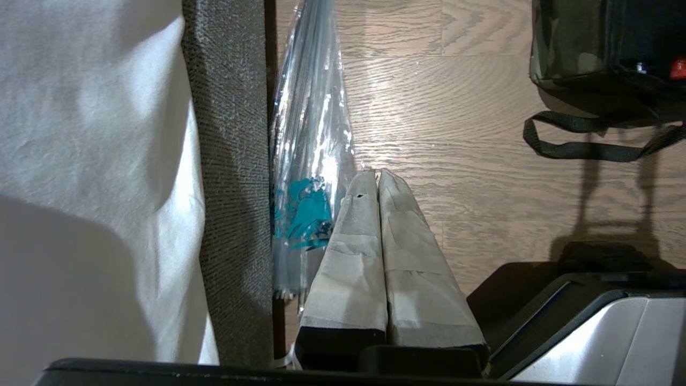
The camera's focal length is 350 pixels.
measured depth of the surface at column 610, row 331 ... 316 mm
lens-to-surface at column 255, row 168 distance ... 395 mm
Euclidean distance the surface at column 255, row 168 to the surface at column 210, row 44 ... 148 mm
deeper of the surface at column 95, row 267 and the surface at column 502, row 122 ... the surface at column 502, row 122
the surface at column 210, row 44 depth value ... 277 mm
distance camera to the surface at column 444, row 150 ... 561 mm
